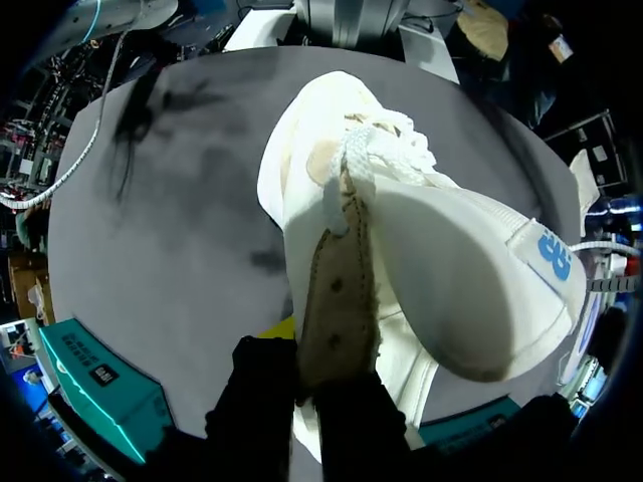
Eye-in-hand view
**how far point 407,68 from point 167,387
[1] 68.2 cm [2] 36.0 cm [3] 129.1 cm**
1

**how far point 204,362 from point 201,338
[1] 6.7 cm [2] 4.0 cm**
2

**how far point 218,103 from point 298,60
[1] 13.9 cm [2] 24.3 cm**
1

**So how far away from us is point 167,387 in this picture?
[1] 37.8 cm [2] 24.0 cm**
2

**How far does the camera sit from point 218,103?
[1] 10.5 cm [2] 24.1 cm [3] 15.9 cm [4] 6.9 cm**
2

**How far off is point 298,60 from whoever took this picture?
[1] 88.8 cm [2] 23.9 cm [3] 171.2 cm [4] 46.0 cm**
2

